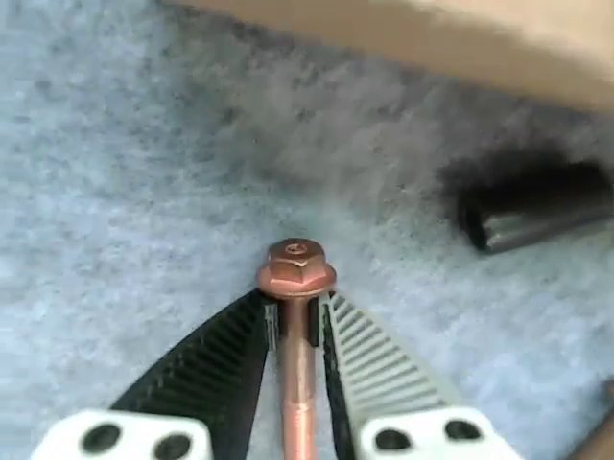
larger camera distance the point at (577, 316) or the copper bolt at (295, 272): the point at (577, 316)
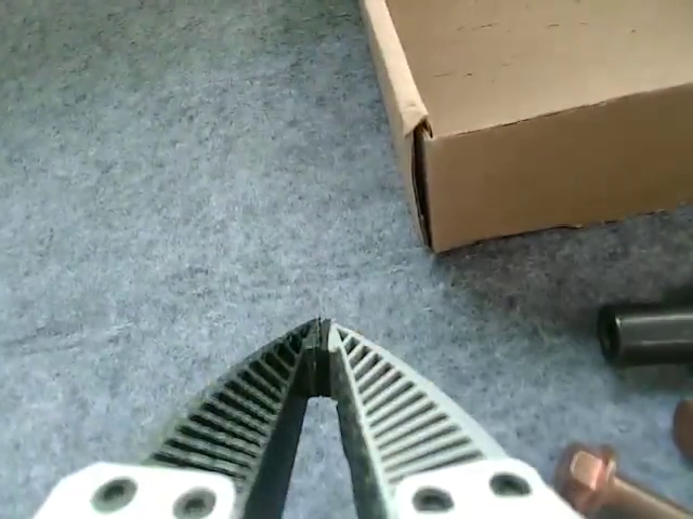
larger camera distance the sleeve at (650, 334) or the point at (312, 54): the point at (312, 54)
